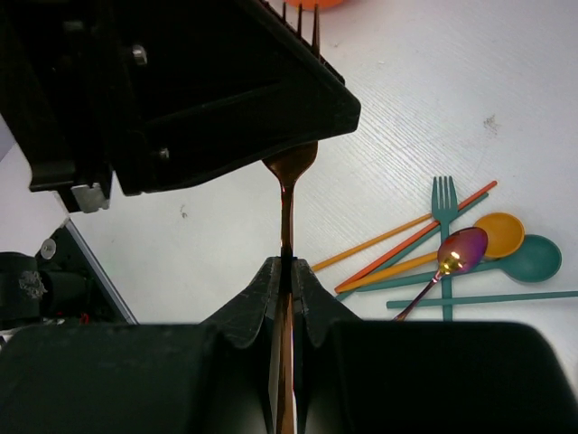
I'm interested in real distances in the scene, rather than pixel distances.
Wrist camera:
(1) How far are the spot at (172, 316) and the spot at (574, 338) from each other?
Solution: 0.403 m
(2) How far off is the spot at (252, 128) from whoever took this picture?
Solution: 0.117 m
(3) Along the viewing direction, how far away is the spot at (23, 63)?
Solution: 0.075 m
(4) I want to know how far the spot at (252, 128) is from the spot at (414, 118).
Solution: 0.301 m
(5) Give me the range from the camera to the spot at (414, 118).
Solution: 0.371 m
(6) Figure out whether the spot at (481, 298) or the spot at (22, 239) is nearer the camera.
Solution: the spot at (481, 298)
